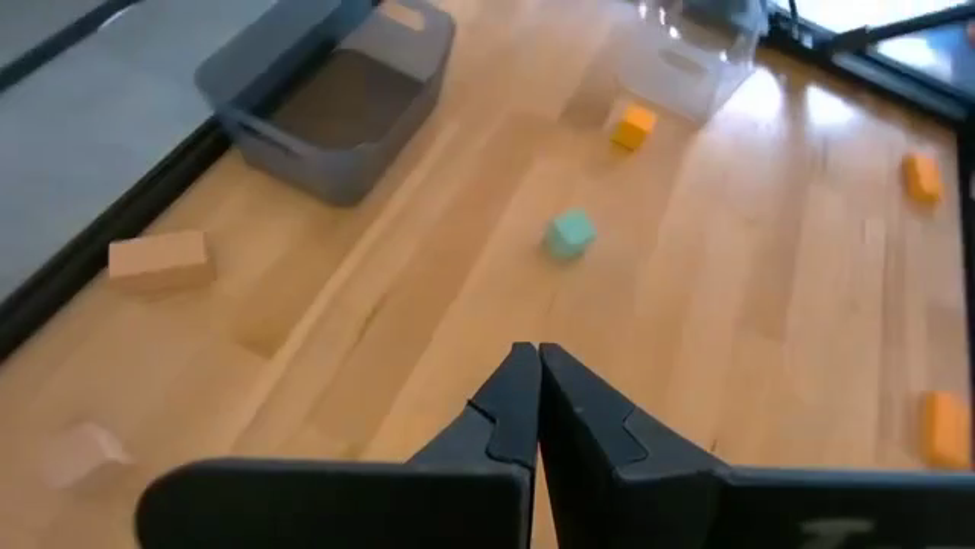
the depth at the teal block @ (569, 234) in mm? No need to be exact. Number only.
429
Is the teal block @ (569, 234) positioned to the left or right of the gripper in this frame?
right
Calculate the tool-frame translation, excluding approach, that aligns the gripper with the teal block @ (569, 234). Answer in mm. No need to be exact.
right by 56, down by 54
